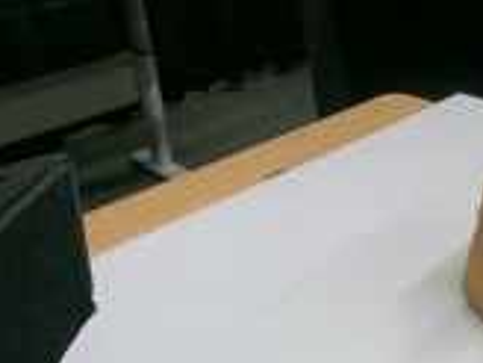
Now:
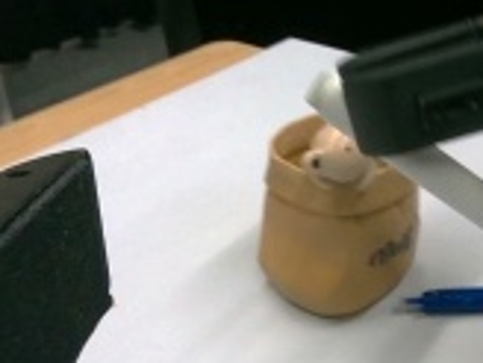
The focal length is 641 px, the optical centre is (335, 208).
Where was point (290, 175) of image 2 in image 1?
out of view
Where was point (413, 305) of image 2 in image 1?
out of view
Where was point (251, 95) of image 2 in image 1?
[430, 144]
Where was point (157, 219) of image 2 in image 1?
[366, 247]
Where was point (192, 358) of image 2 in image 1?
[413, 359]
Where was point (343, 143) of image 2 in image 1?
out of view
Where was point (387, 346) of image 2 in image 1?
out of view
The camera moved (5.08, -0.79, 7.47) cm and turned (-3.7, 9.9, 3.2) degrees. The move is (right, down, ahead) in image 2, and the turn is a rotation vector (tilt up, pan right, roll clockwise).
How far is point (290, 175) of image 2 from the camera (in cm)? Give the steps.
In image 1: out of view, so can't triangulate
Depth ≈ 28.4 cm
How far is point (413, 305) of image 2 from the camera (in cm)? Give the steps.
In image 1: out of view, so can't triangulate
Depth ≈ 31.8 cm
